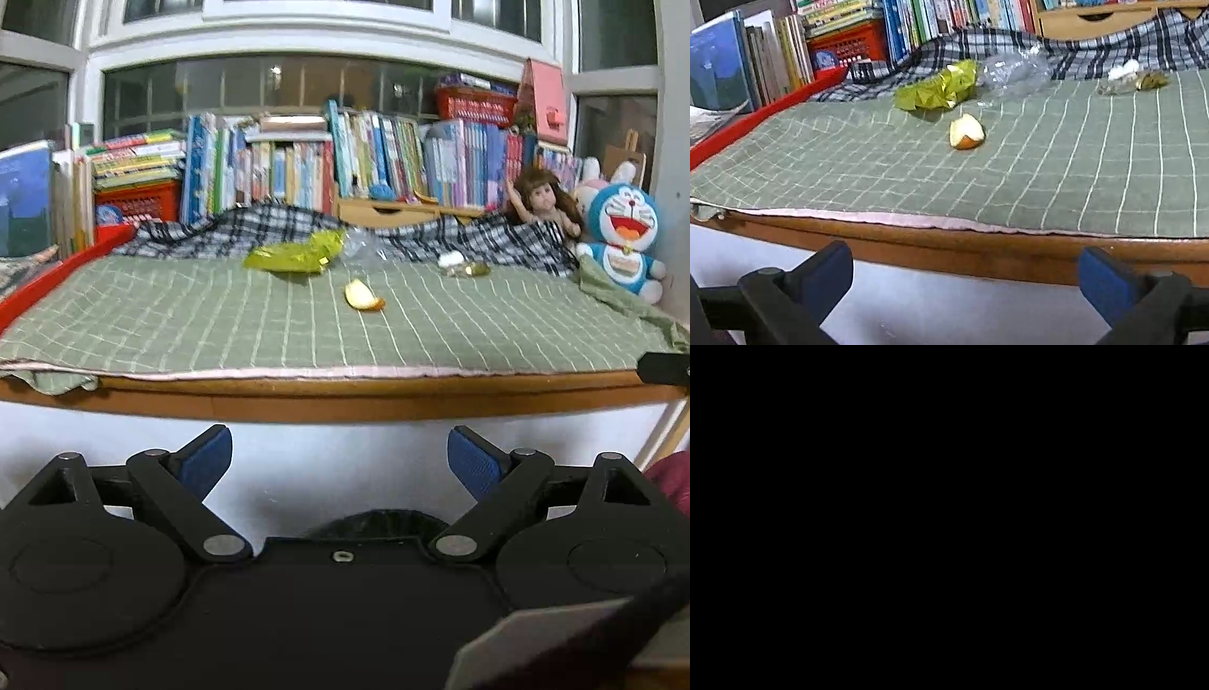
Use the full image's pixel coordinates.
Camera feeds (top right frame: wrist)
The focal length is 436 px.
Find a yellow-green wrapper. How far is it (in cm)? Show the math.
Position in the image: (940, 88)
Endpoints: (901, 109), (978, 74)
Size in pixels = sqrt((978 - 901)^2 + (109 - 74)^2) = 85 px
True size ≈ 12.5 cm
Depth = focal length * true size / size in pixels = 436 * 12.5 / 85 = 64.1 cm
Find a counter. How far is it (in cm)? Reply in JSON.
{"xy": [1033, 257], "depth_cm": 36.0}
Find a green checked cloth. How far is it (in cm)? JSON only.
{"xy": [1150, 157], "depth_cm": 39.5}
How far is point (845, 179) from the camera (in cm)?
50.5
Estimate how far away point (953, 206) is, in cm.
39.3
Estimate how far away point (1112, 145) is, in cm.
44.0
